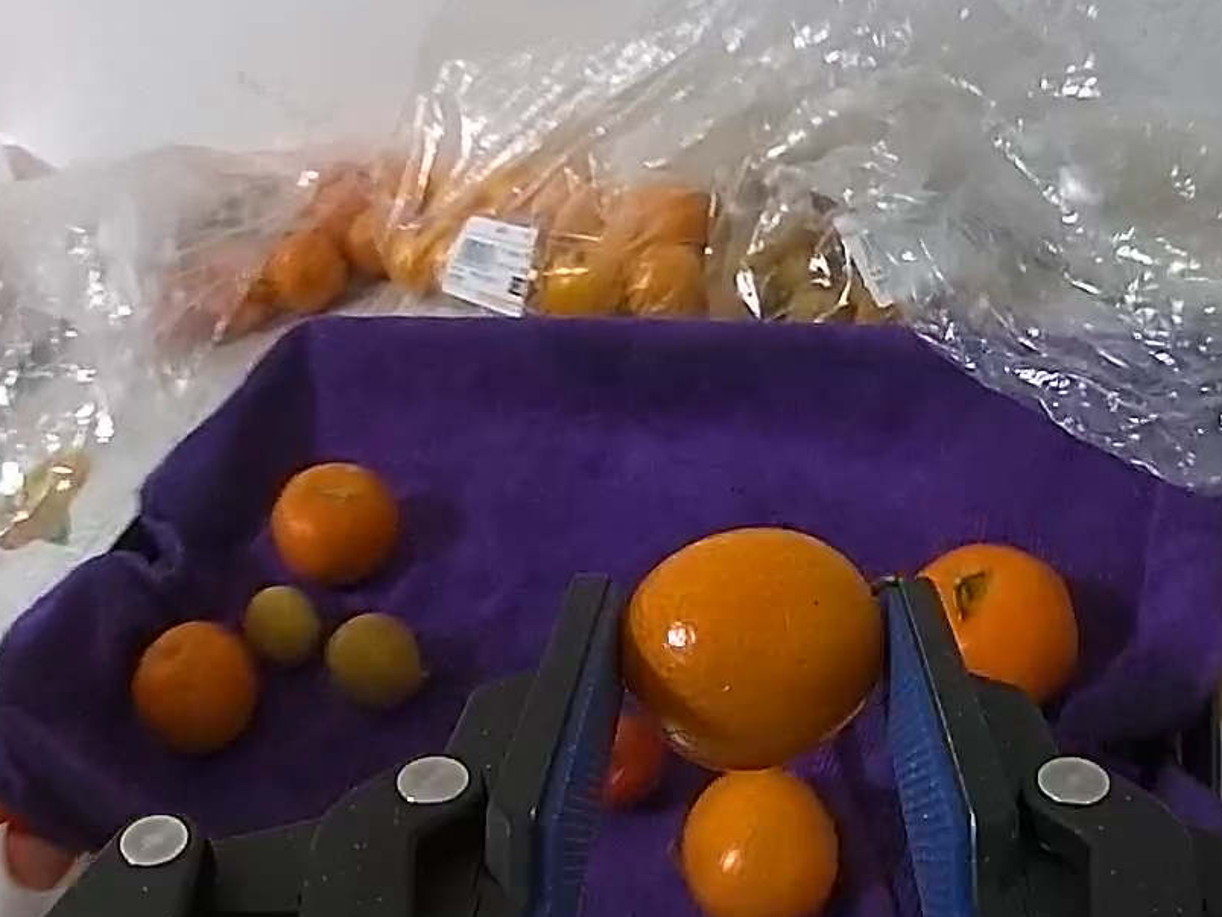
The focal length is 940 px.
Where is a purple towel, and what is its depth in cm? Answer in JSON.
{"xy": [544, 452], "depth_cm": 31.5}
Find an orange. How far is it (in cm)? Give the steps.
Pixel: (754, 644)
Endpoints: (659, 720), (850, 562)
Apparent size = √((850 - 659)² + (720 - 562)²) = 248 px
Real size ≈ 3.0 cm
Distance = focal length · real size / apparent size = 940 · 3.0 / 248 = 11.4 cm
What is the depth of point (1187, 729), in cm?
16.9
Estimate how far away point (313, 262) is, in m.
0.431
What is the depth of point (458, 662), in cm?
24.8
